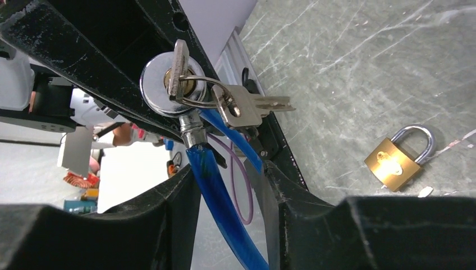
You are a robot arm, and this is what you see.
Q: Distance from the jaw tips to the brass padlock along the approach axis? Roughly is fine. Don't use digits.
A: Six centimetres
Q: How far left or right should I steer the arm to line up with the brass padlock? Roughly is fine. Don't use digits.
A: Seventeen centimetres to the right
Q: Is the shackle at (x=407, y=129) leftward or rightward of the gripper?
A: Right
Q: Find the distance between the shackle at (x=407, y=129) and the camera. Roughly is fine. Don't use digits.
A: Twenty-seven centimetres
